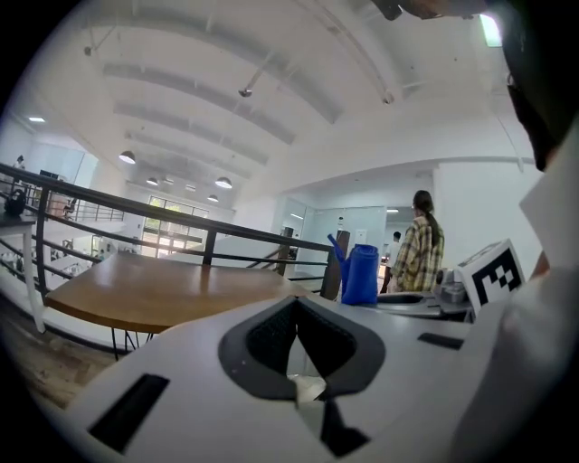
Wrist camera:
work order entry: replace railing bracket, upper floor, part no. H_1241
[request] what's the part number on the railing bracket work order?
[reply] H_1241
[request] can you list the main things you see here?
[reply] blue watering can, brown table, railing, person in a plaid shirt, white block with a black pattern, hanging lamps
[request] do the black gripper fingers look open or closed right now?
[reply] closed, or nearly closed at the tips
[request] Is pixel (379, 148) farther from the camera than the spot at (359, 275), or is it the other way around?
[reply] pixel (379, 148)
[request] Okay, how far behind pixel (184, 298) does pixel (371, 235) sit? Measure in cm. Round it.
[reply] 302 cm
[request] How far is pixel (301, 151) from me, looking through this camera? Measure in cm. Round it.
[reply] 307 cm
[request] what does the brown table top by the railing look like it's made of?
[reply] wood
